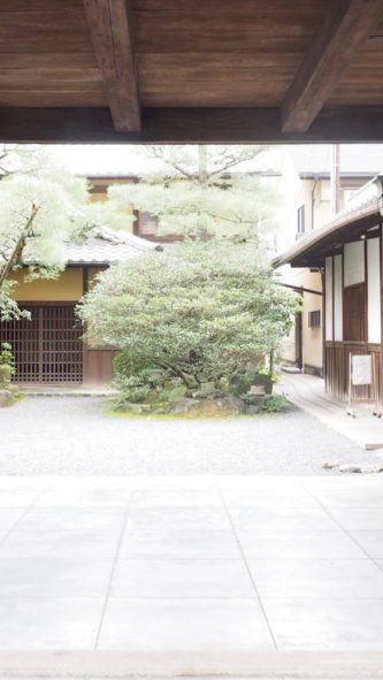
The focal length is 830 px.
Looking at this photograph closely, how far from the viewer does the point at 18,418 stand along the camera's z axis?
13.8 metres

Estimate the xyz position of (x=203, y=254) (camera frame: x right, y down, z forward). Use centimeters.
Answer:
(20, -147, 1420)

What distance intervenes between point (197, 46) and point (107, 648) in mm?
3277

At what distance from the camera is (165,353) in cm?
1429

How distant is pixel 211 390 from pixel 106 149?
1663cm

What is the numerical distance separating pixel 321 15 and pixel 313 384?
15.9m

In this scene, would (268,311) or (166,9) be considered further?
(268,311)

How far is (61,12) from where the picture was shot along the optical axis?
4.22 m

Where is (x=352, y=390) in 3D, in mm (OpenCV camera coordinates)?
(2744, 850, 14272)

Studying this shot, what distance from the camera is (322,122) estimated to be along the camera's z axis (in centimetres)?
626

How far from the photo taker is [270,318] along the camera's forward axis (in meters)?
13.9

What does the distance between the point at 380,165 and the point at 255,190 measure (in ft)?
22.1

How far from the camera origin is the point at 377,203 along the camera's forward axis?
9514 mm

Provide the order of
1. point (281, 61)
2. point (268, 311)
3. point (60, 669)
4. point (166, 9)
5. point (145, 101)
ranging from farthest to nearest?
point (268, 311)
point (145, 101)
point (281, 61)
point (166, 9)
point (60, 669)

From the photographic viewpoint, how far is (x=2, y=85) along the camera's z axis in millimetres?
5528

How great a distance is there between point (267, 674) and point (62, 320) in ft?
53.7

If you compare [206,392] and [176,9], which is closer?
[176,9]

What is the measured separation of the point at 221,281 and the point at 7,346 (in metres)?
5.81

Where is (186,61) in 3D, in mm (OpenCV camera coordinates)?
(-28, -1727, 5046)

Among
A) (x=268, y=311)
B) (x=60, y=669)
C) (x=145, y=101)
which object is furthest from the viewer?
(x=268, y=311)

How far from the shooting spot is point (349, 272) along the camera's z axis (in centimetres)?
1532

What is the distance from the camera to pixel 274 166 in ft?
83.2

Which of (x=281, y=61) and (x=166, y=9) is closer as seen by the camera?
(x=166, y=9)
